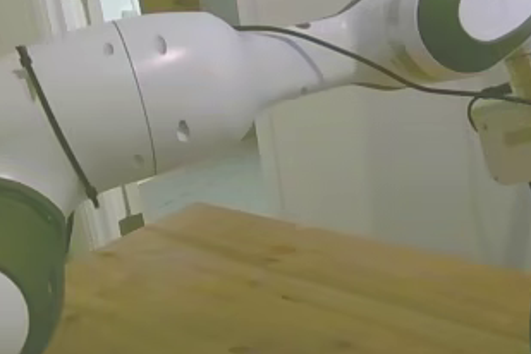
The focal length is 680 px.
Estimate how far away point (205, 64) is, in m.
0.432
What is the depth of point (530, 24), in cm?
51.8
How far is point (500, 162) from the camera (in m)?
0.651
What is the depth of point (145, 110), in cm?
43.6
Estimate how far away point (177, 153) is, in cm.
44.1
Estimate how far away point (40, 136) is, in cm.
40.2
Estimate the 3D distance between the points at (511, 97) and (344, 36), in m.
0.168
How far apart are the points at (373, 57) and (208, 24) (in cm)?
18.6
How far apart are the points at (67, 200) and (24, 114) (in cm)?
6.0
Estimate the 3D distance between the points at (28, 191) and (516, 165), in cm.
44.2
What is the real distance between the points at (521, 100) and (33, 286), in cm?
42.0
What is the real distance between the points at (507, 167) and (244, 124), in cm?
30.2
